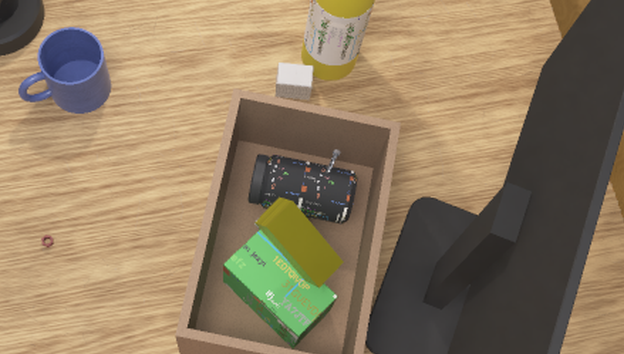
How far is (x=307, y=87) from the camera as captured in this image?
1094 millimetres

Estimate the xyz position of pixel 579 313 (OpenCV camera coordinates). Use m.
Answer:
(0.336, 0.172, 1.052)

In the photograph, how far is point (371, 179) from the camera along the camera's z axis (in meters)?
1.083

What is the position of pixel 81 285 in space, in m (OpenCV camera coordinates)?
(-0.280, 0.131, 0.999)

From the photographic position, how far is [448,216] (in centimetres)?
107.3

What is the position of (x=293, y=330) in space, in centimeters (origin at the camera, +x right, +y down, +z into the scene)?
(-2.1, 17.2, 92.6)

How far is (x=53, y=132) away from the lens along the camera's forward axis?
1.070 m

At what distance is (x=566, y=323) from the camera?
0.563 metres

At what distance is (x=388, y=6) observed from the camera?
1195 mm

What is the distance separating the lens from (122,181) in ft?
3.462

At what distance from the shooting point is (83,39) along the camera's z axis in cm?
106.0

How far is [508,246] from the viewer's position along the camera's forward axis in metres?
0.790

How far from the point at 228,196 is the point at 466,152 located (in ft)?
1.060
